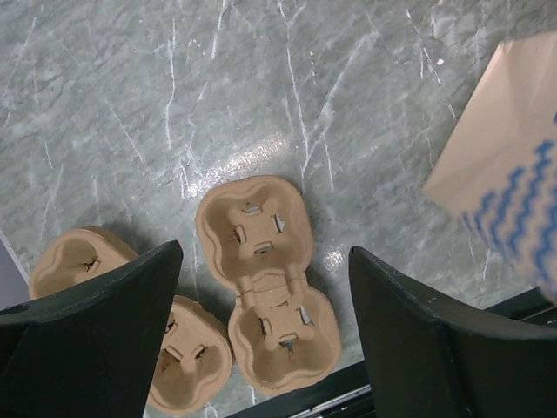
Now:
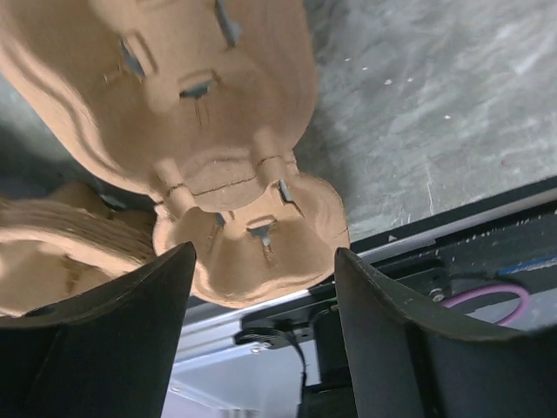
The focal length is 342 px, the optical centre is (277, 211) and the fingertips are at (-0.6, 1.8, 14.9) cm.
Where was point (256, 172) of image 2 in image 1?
[287, 283]
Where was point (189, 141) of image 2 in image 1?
[257, 267]
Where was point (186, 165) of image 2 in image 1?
[254, 277]
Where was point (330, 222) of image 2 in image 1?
[327, 321]
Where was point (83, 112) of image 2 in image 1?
[218, 248]
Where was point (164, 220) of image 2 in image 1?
[238, 307]
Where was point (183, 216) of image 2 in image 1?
[247, 310]
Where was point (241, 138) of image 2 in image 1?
[281, 266]
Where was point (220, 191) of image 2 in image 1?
[269, 291]
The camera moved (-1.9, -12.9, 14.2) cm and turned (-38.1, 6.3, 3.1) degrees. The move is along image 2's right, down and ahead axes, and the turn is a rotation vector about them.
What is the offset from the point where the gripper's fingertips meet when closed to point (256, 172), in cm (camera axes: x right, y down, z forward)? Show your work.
Match in image 1: (287, 283)
Lens distortion: small
Corrected for the turn = (287, 283) rotated by (38.1, -6.3, -3.1) degrees = (244, 43)
Shift in y = 43 - 172 = -129 px
Pixels from centre = 43 - 211 = -168 px
Depth = (focal length × move down - pixels from centre × move ahead) / shift = (342 × (-12.9) - (-168) × 14.2) / (-129) = (-4411.8 - (-2385.6)) / (-129) = -2026.2 / (-129) = 15.7 cm
Right of the camera = (x - centre x) × depth / focal length = (256 - 277) × 15.7 / 342 = -1.0 cm
Down from the camera = (y - centre y) × depth / focal length = (172 - 211) × 15.7 / 342 = -1.8 cm
Offset = (right, down, depth) - fingertips = (-1.0, -1.8, 15.7) - (-0.6, 1.8, 14.9) = (-0.4, -3.6, 0.8) cm
Between the fingers? no
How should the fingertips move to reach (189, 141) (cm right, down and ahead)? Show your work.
Match in image 1: (257, 267)
Lens distortion: small
Corrected for the turn = (257, 267) rotated by (38.1, -6.3, -3.1) degrees = (209, 24)
Shift in y = 24 - 141 = -117 px
Pixels from centre = 24 - 211 = -187 px
Depth = (focal length × move down - pixels from centre × move ahead) / shift = (342 × (-12.9) - (-187) × 14.2) / (-117) = (-4411.8 - (-2655.4)) / (-117) = -1756.4 / (-117) = 15.0 cm
Right of the camera = (x - centre x) × depth / focal length = (189 - 277) × 15.0 / 342 = -3.9 cm
Down from the camera = (y - centre y) × depth / focal length = (141 - 211) × 15.0 / 342 = -3.1 cm
Offset = (right, down, depth) - fingertips = (-3.9, -3.1, 15.0) - (-0.6, 1.8, 14.9) = (-3.3, -4.9, 0.1) cm
Between the fingers? no
